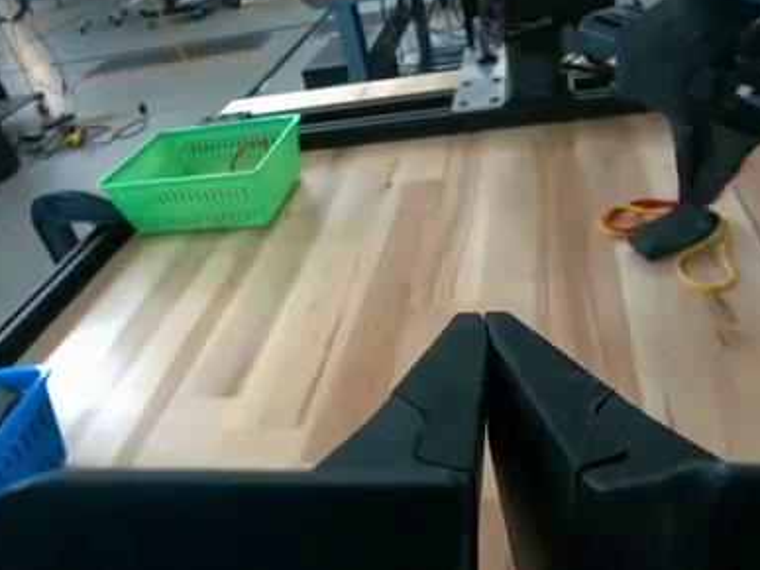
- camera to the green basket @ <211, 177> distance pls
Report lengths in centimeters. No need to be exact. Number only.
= 50
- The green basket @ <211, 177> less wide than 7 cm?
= No.
